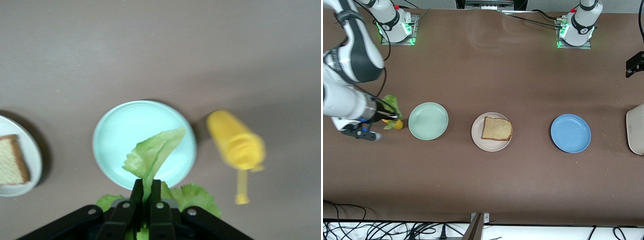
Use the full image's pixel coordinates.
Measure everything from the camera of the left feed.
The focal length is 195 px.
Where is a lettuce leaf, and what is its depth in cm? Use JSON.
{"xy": [152, 152], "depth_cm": 14.9}
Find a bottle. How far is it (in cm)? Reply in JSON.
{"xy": [235, 145], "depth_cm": 24.0}
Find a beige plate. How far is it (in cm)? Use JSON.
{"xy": [7, 187], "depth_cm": 44.0}
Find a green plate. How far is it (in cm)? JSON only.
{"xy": [112, 150], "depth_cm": 40.4}
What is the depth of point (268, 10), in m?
0.315
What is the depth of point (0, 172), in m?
0.424
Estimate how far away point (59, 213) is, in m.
0.482
